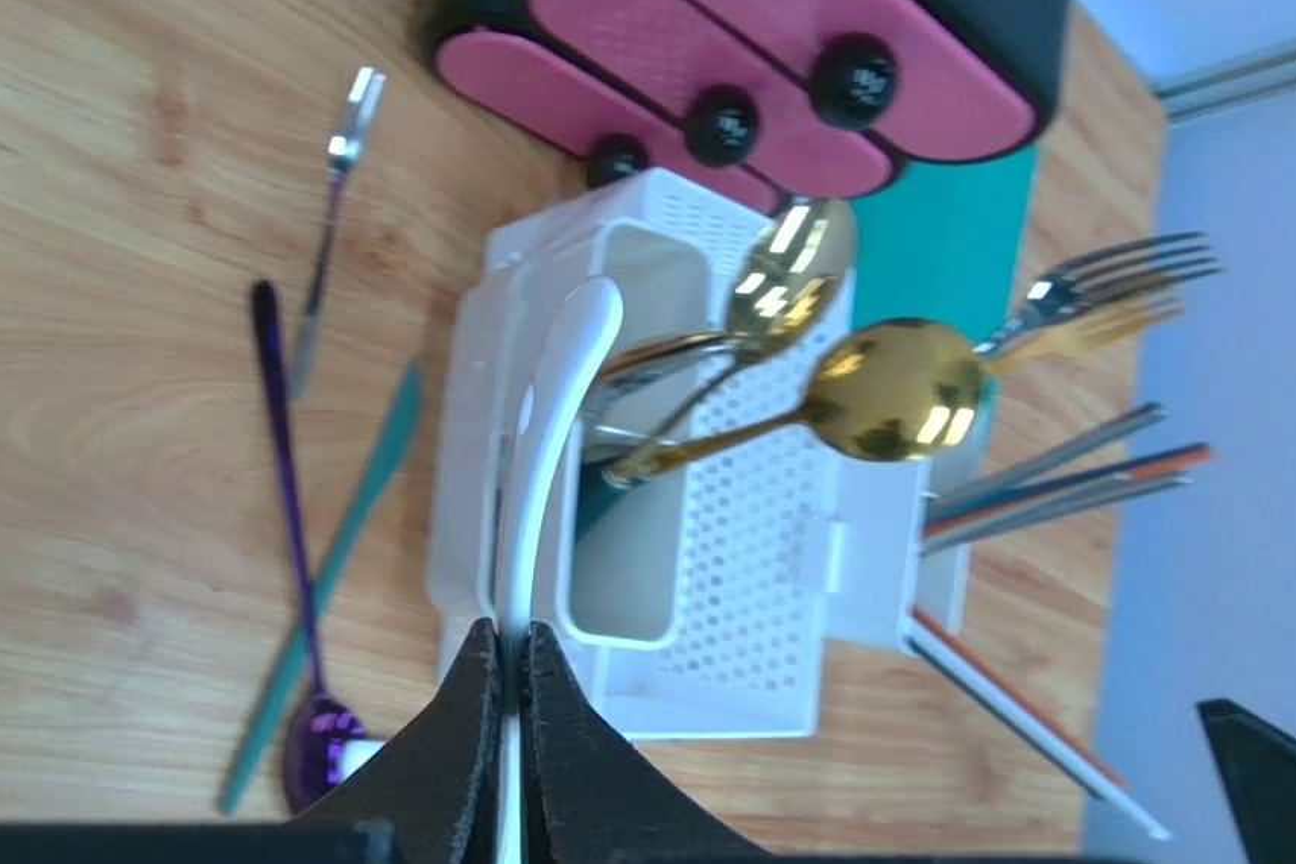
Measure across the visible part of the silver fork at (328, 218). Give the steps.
True span ≈ 13.1 cm
Opposite edges: (288, 382), (367, 67)
Apparent span = √((367 − 288)² + (382 − 67)²) = 325 px
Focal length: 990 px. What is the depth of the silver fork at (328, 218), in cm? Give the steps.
Depth = focal length × true span ÷ apparent span = 990 × 13.1 ÷ 325 = 39.9 cm
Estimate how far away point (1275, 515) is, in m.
0.746
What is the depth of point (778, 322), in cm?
26.0
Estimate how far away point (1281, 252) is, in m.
0.784
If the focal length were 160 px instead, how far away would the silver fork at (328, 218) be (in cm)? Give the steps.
Depth = focal length × true span ÷ apparent span = 160 × 13.1 ÷ 325 = 6.4 cm
